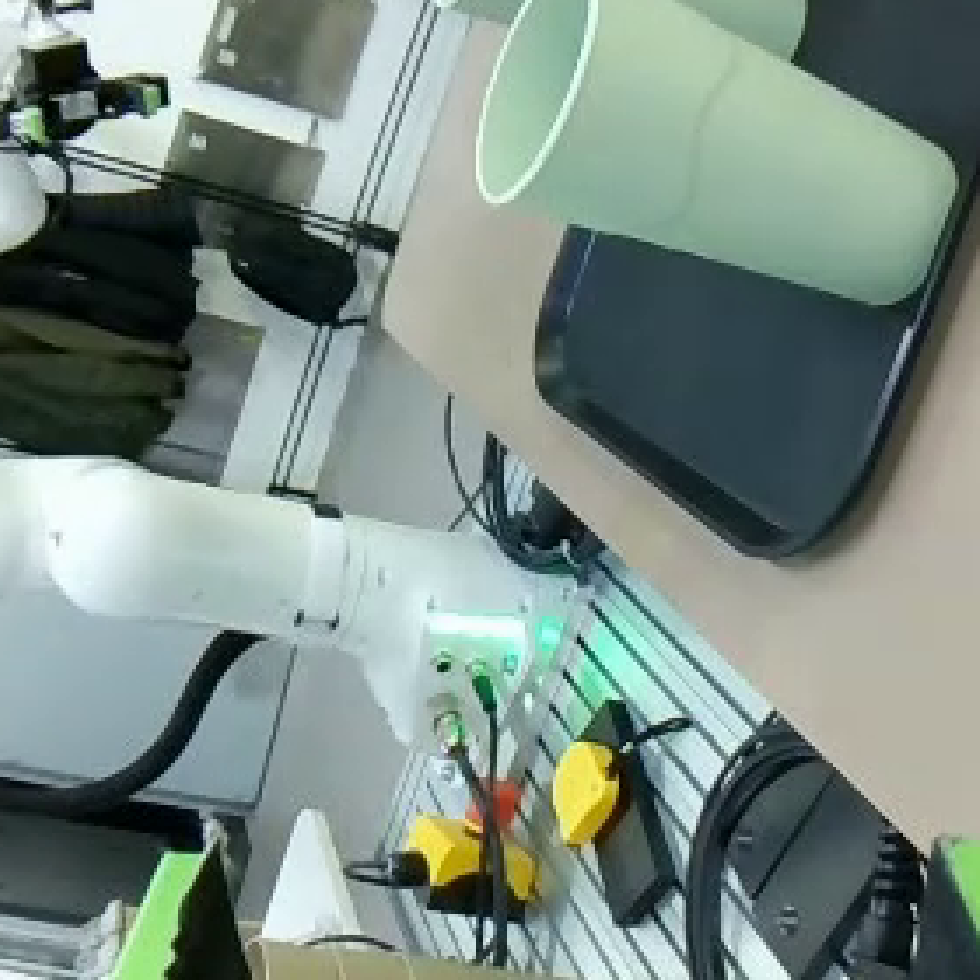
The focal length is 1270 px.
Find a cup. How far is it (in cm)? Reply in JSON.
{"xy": [649, 124], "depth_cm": 37.5}
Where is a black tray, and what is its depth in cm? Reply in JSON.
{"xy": [740, 386], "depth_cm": 55.0}
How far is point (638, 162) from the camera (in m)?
0.382
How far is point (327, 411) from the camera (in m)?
4.583
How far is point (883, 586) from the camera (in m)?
0.438
